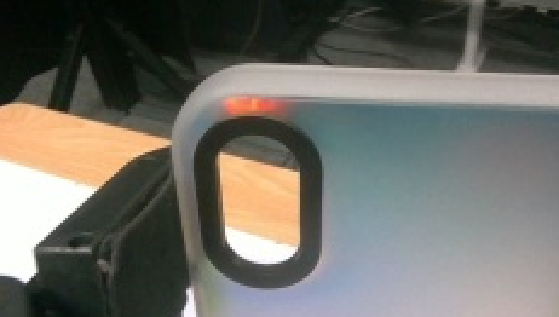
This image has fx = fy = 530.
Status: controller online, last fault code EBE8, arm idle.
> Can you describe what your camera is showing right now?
A translucent phone case with a pearly, bluish sheen fills much of the view, with a dark-rimmed oval camera opening near its top left corner and a reddish-orange glow just above it. A black gripper-like part is at the lower left. Behind are a wood-toned surface with a white area, and a dark background with some cables.
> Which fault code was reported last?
EBE8
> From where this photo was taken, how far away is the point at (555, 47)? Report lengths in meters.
1.717 m.
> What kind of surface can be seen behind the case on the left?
There's a light wood-toned surface, like a tabletop, with a bright white area beside it.
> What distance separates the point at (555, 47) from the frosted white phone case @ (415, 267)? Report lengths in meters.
1.930 m.
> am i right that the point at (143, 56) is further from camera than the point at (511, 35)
No.
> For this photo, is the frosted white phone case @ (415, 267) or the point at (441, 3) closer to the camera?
The frosted white phone case @ (415, 267).
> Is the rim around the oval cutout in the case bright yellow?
No, the rim around the cutout is black or dark grey.
